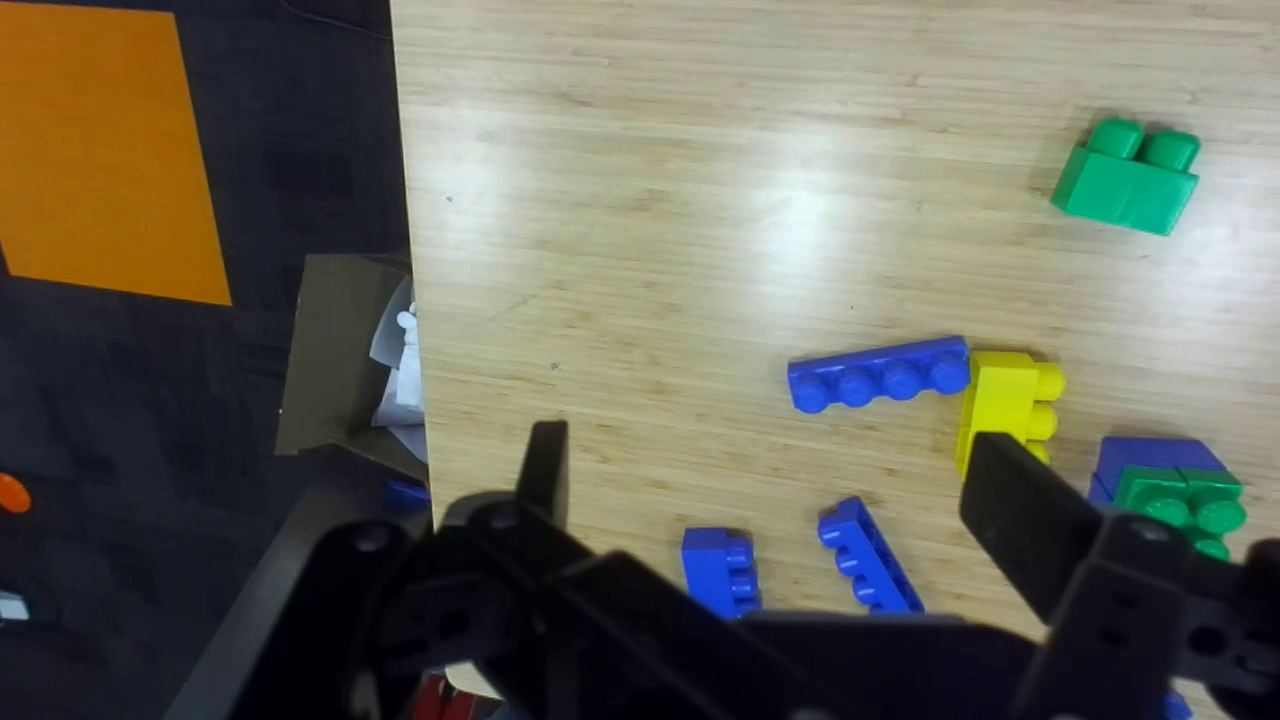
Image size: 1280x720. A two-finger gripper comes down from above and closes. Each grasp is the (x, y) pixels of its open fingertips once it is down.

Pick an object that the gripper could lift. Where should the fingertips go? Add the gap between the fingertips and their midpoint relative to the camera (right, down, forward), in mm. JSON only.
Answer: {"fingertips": [[1089, 235], [1160, 105]], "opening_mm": 84, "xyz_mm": [307, -121, 467]}

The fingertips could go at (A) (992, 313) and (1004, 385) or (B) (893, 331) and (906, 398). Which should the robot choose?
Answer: B

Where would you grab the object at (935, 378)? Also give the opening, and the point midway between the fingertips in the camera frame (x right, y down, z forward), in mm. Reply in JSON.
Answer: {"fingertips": [[871, 332], [886, 402]], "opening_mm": 59, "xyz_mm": [181, 3, 557]}

